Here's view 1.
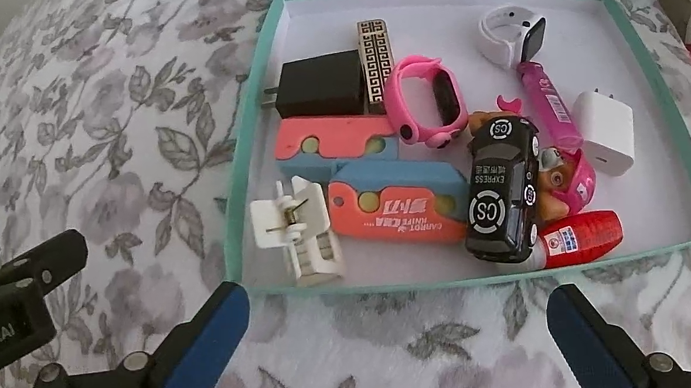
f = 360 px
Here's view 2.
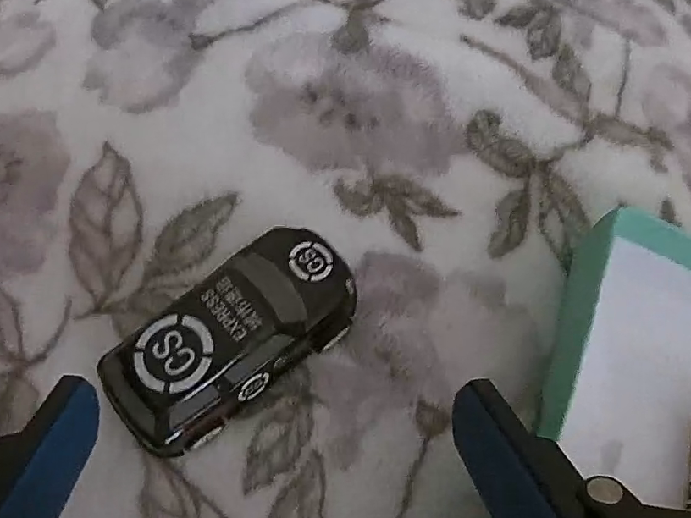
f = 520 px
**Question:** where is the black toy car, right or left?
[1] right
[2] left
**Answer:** [2]

